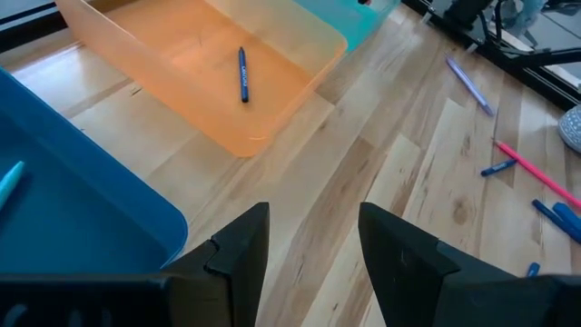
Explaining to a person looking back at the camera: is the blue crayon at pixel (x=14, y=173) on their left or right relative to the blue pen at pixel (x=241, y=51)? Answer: right
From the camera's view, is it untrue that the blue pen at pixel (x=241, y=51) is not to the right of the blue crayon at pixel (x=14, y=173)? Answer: yes
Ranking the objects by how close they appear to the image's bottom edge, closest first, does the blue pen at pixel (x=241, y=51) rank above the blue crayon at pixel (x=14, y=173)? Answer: no
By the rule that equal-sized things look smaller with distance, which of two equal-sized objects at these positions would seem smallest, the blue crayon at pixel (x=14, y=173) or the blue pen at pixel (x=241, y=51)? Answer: the blue pen
